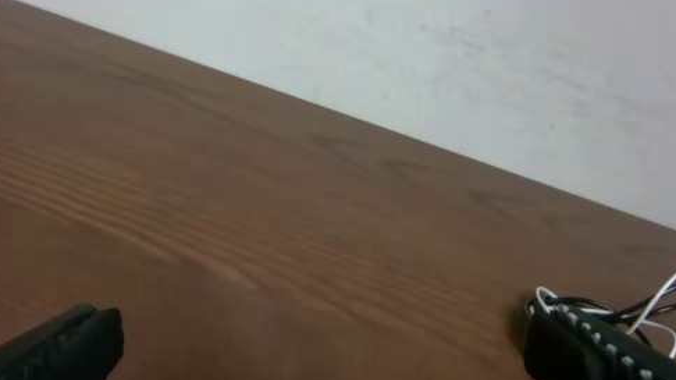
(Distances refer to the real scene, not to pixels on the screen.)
Pixel (x=276, y=163) and pixel (x=417, y=112) sit about 225 millimetres from each other.
Checking pixel (x=276, y=163) against pixel (x=609, y=359), the one with less depth is pixel (x=609, y=359).
Weighing pixel (x=605, y=308) against pixel (x=616, y=119) for camera distance, the nearer is pixel (x=605, y=308).
Between pixel (x=239, y=241) and pixel (x=417, y=112), the one closer to the camera is pixel (x=239, y=241).
Seen from the camera, pixel (x=82, y=123) lies at a depth of 408 millimetres.
distance from pixel (x=239, y=241) to pixel (x=605, y=308) is roughly 320 millimetres
The 3D distance between pixel (x=609, y=359) and pixel (x=616, y=119) comes to 584 millimetres.
